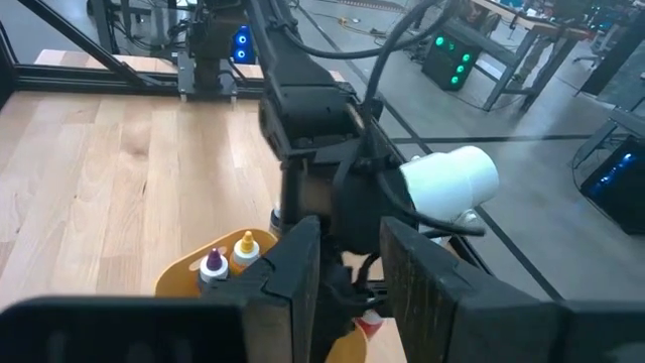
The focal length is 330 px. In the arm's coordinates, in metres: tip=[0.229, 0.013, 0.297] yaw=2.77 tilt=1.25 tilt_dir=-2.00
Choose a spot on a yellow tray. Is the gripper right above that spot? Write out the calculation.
Yellow tray: pixel (175, 285)
Where the gripper would land: below the picture
Offset right in the picture ~ -0.126 m
Offset up in the picture ~ 0.130 m
Picture right, in the arm's axes = (cos(yaw), sin(yaw)) = (cos(2.77), sin(2.77)) = (-0.932, 0.363)
Picture up, in the arm's axes = (-sin(yaw), cos(yaw)) = (-0.363, -0.932)
Move = offset right * picture right + offset up * picture up = -0.126 * (-0.932, 0.363) + 0.130 * (-0.363, -0.932) = (0.070, -0.167) m
New position = tip + move = (0.229, 0.013) + (0.070, -0.167) = (0.299, -0.154) m
Distance to move = sqrt(0.070**2 + (-0.167)**2) = 0.181 m
Lined up (within 0.02 m)? 0.181 >= 0.02, so no
